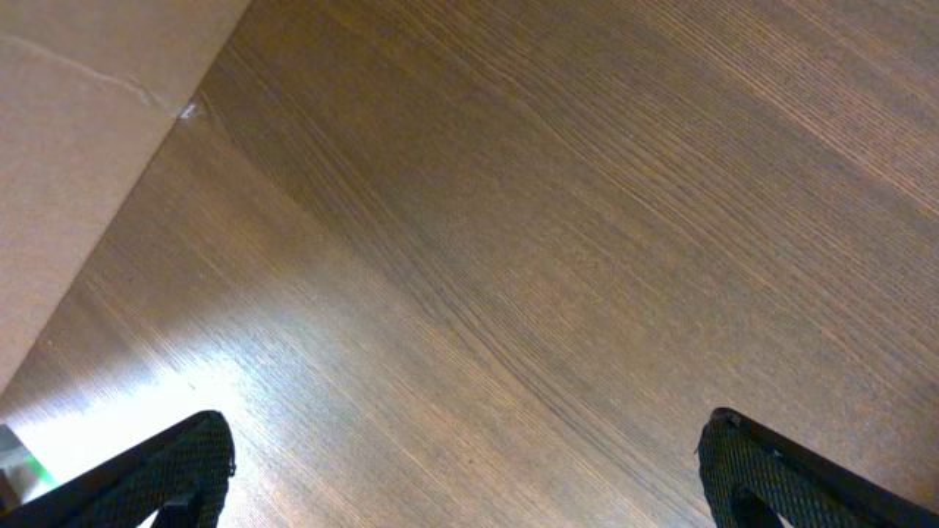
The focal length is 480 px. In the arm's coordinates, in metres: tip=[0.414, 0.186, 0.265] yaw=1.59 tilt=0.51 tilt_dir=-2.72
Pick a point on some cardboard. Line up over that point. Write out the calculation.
Cardboard: at (106, 59)
Going straight down, the gripper lands at: (547, 313)
Gap right in the image ≈ -0.330 m
Gap up in the image ≈ 0.192 m
Image right, in the arm's axes = (cos(yaw), sin(yaw)) = (cos(1.59), sin(1.59)) = (-0.019, 1.000)
Image up, in the arm's axes = (-sin(yaw), cos(yaw)) = (-1.000, -0.019)
Move = gap right · image right + gap up · image up = -0.330 · (-0.019, 1.000) + 0.192 · (-1.000, -0.019) = (-0.186, -0.334) m
Goal = tip + move = (0.414, 0.186) + (-0.186, -0.334) = (0.228, -0.148) m
Distance to move = √((-0.186)² + (-0.334)²) = 0.382 m
Lined up before moving (within 0.02 m)? 0.382 ≥ 0.02, so no
